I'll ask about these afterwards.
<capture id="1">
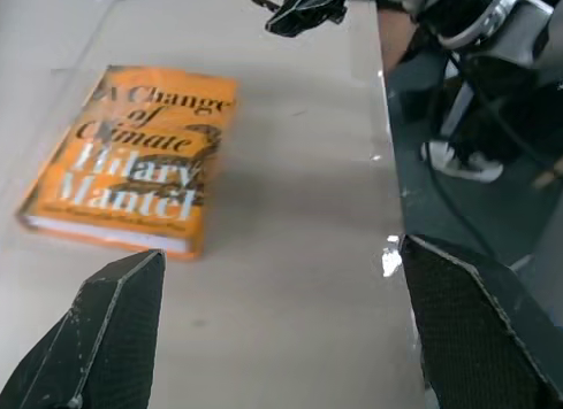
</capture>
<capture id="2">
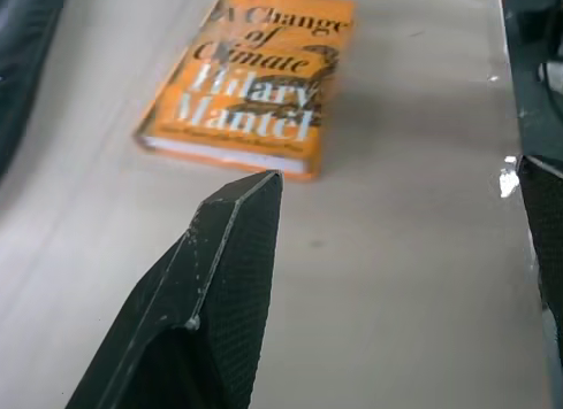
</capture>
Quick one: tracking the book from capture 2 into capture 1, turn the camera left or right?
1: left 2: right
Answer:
1
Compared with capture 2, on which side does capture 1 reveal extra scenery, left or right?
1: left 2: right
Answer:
2
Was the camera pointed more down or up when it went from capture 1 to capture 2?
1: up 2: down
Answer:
2
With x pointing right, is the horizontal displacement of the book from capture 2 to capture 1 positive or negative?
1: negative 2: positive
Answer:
1
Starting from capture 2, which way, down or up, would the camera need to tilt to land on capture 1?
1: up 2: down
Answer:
1
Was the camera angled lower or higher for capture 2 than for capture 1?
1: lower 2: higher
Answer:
1
